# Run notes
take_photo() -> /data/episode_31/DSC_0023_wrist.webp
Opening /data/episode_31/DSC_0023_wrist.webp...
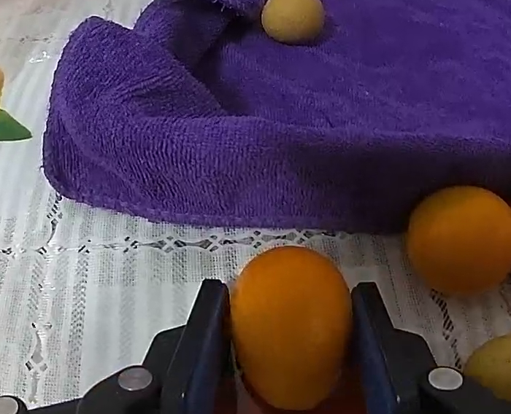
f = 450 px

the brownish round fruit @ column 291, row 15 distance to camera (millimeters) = 180
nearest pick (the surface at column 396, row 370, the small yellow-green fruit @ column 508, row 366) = surface at column 396, row 370
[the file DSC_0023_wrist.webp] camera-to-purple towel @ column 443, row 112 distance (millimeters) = 172
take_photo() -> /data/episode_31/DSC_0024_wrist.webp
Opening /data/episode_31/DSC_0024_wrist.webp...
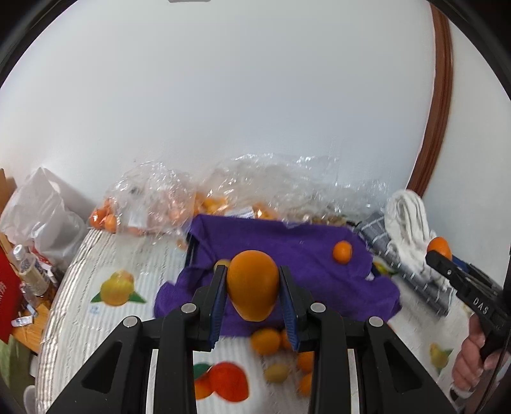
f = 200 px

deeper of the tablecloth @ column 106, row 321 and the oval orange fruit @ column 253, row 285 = tablecloth
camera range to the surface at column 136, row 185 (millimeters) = 309
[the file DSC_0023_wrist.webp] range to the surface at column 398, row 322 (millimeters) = 126
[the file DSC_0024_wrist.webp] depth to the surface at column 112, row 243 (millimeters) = 287
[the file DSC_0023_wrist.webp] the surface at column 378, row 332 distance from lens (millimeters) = 89
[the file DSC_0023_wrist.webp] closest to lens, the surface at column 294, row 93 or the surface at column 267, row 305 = surface at column 267, row 305
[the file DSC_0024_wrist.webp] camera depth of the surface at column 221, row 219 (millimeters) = 356
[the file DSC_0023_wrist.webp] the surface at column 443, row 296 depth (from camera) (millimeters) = 131
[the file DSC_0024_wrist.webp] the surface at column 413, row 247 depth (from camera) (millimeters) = 334
